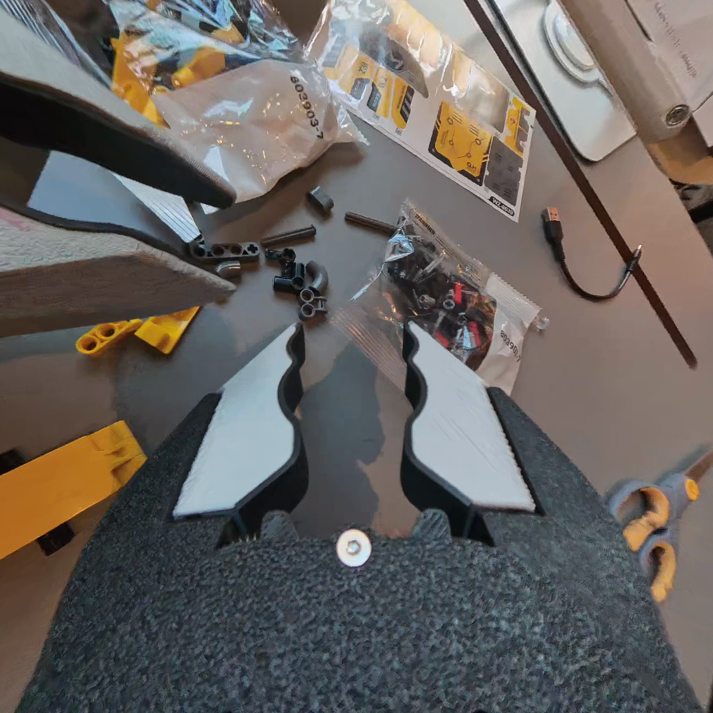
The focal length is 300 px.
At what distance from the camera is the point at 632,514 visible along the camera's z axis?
0.791ft

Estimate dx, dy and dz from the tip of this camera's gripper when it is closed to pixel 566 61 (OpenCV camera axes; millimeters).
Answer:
(207, -276, 142)

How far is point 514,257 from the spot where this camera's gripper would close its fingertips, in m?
0.162

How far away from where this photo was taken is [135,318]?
71 millimetres

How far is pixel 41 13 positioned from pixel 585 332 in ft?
1.213

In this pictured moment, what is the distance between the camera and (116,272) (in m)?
0.060

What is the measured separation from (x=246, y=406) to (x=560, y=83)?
42.0 centimetres

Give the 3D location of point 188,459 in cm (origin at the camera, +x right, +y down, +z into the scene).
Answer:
(-4.0, 2.5, 7.1)

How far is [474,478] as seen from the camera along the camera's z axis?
0.068 meters

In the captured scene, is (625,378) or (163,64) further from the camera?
(625,378)

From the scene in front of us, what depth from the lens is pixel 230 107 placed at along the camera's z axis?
0.133 metres

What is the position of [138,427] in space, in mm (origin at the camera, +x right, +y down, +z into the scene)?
(-93, 30, 127)

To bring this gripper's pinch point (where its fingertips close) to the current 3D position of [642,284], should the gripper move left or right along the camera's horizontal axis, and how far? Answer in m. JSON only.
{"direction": "right", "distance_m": 0.290}

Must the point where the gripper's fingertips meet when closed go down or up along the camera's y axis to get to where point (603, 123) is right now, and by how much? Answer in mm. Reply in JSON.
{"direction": "up", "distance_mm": 230}

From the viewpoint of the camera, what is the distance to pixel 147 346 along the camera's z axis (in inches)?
5.24

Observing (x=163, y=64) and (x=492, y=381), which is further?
(x=492, y=381)

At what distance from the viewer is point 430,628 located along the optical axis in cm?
4.3

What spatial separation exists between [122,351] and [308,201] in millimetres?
124

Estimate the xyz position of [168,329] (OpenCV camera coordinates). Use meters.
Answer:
(-0.085, -0.012, 0.135)

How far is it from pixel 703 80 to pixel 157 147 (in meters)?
0.343

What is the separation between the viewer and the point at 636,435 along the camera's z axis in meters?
0.261

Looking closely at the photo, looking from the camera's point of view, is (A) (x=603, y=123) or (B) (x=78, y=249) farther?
(A) (x=603, y=123)

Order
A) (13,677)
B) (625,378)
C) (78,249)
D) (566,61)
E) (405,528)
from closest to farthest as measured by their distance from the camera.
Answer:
1. (78,249)
2. (13,677)
3. (405,528)
4. (625,378)
5. (566,61)

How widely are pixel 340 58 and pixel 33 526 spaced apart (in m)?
0.292

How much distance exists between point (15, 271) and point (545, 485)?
10.8 cm

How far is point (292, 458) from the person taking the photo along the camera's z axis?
0.071 meters

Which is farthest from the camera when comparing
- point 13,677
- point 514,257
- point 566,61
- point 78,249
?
point 566,61
